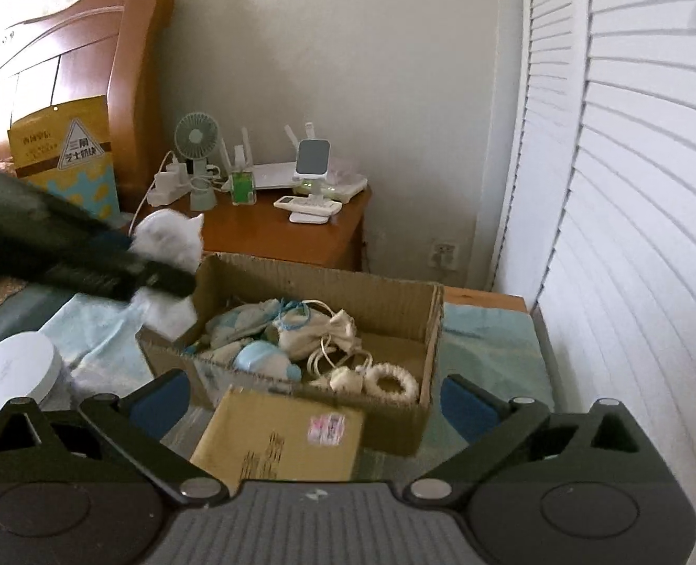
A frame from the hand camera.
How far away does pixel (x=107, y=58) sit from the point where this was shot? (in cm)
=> Around 72.6 centimetres.
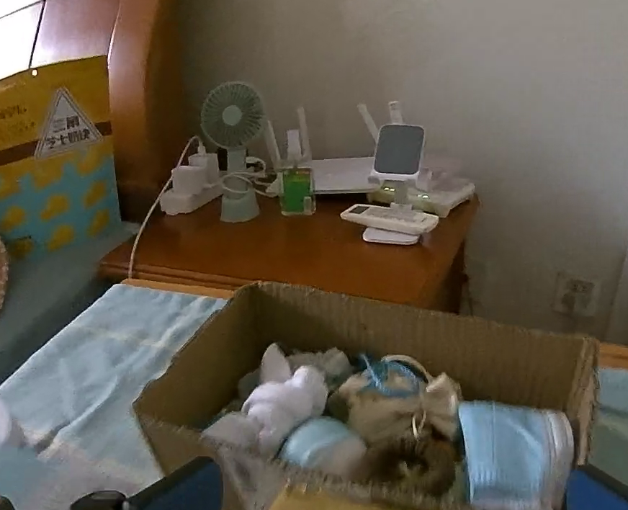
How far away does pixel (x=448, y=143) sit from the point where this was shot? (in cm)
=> Around 88.3 centimetres.
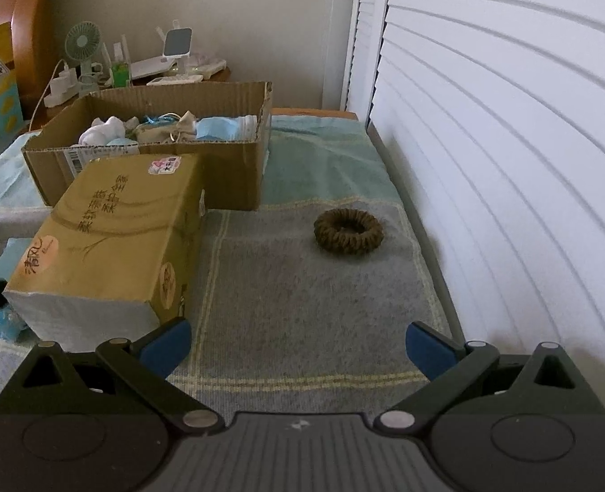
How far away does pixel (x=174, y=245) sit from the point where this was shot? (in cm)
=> Around 16.5 centimetres.
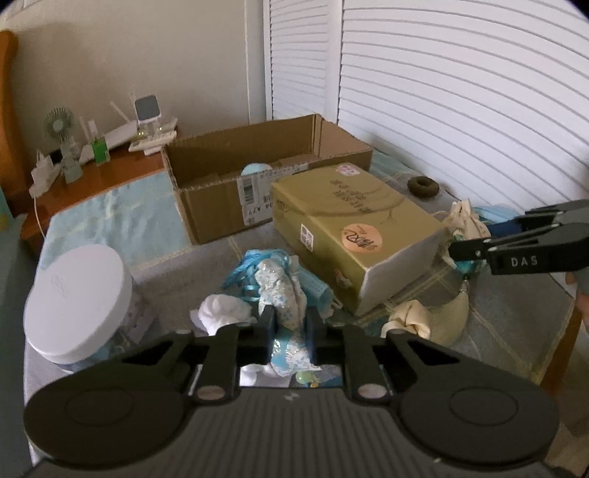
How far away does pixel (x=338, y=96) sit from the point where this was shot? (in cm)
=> Around 50.5 centimetres.
